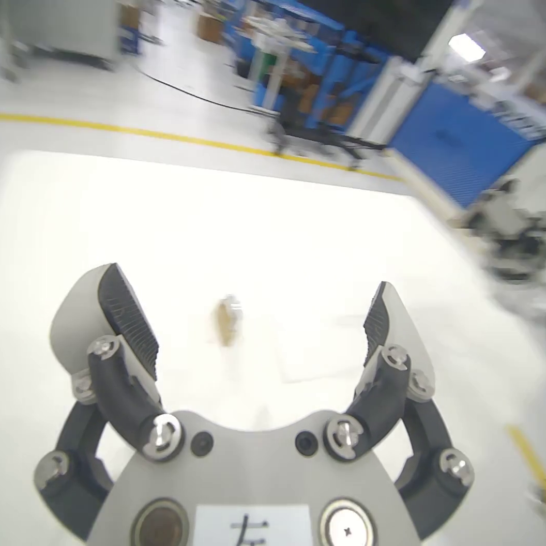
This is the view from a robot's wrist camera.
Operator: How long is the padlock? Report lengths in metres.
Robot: 0.061 meters
